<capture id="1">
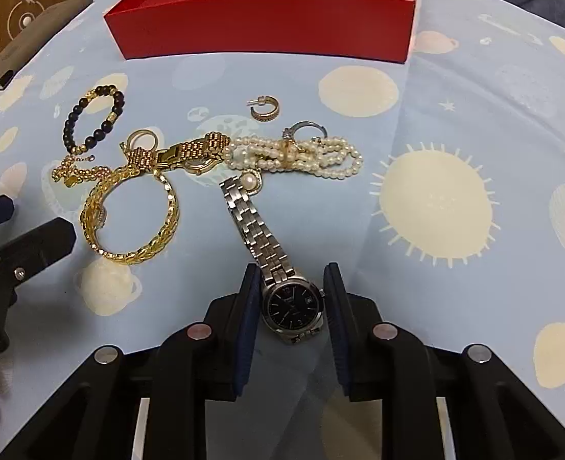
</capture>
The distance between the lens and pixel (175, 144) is 17.6 centimeters.
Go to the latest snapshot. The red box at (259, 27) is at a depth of 18.1 centimeters.
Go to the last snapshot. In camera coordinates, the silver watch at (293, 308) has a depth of 11.6 centimeters.
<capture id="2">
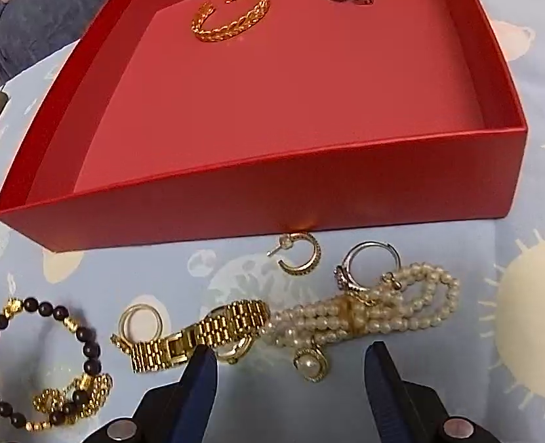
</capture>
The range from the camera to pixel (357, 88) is 18.8 centimeters.
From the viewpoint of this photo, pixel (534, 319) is 11.2 centimeters away.
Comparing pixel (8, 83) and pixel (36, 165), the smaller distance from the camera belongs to pixel (36, 165).
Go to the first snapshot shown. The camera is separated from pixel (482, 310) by 11.7 centimeters.
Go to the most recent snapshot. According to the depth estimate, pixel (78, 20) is 79.4 centimeters from the camera.
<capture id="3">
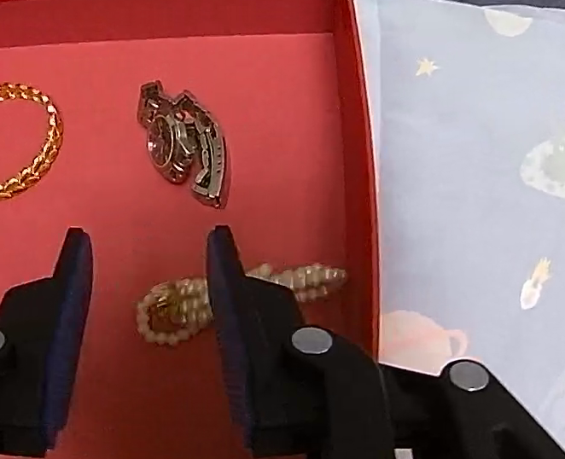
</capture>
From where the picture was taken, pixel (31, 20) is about 20.6 centimeters away.
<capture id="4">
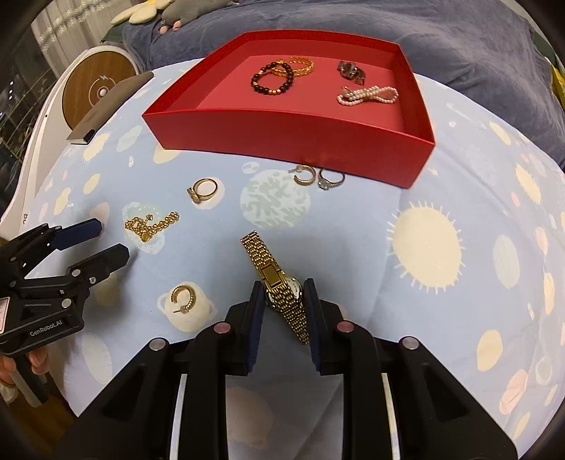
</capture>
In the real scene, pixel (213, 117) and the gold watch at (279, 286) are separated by 12.8 centimeters, point to point.
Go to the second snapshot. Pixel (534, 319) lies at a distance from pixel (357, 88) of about 13.2 centimeters.
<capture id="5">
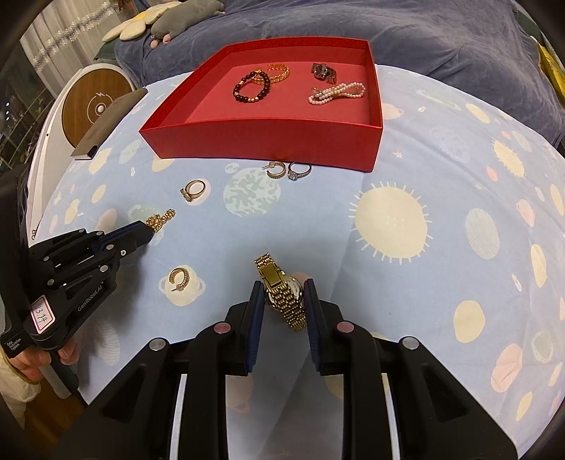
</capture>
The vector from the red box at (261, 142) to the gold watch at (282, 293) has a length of 12.4 centimeters.
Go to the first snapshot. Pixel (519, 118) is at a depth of 15.3 centimeters.
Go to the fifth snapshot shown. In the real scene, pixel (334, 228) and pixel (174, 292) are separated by 13.6 centimeters, point to point.
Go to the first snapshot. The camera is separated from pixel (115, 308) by 13.8 centimeters.
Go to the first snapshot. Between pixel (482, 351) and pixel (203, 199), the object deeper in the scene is pixel (203, 199).
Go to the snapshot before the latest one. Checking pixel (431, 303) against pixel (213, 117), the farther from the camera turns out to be pixel (213, 117).
